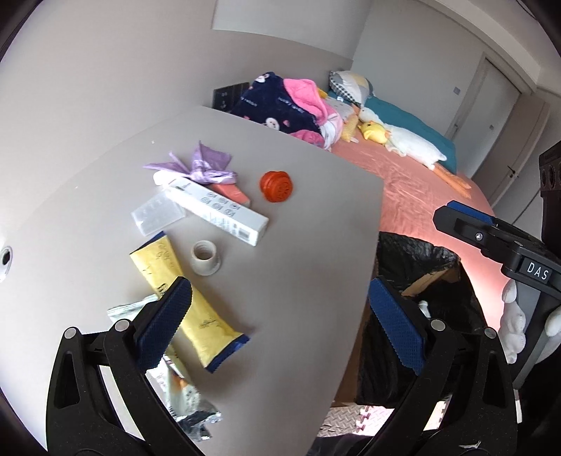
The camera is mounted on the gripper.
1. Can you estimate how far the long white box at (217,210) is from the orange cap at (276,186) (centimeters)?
8.3 centimeters
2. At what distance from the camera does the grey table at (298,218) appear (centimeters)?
29.4 centimeters
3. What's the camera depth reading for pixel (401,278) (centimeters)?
53.5 centimeters
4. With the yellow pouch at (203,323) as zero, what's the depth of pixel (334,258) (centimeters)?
10.6 centimeters
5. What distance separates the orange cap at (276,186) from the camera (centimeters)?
27.5 centimeters
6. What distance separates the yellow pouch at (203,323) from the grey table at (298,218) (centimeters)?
18.6 centimeters
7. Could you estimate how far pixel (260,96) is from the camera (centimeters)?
55.4 centimeters
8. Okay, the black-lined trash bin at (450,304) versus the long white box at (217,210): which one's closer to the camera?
the long white box
